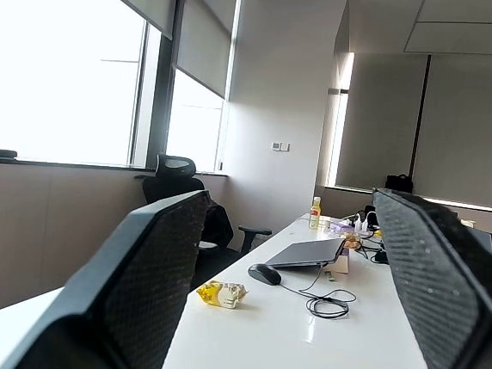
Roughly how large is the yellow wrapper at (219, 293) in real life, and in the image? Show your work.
Physical size ≈ 10.2 cm
Opposite edges: (196, 290), (243, 297)
Size in pixels = sqrt((243 - 196)^2 + (297 - 290)^2) = 48 px
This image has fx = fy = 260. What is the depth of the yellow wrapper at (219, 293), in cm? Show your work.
Distance from the camera = focal length * physical size / size in pixels = 260 * 10.2 / 48 = 55.2 cm
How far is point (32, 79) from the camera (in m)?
1.099
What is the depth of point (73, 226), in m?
1.163
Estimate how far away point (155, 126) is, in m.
1.733
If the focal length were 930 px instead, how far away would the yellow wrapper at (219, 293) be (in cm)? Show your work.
Distance from the camera = focal length * physical size / size in pixels = 930 * 10.2 / 48 = 197.6 cm
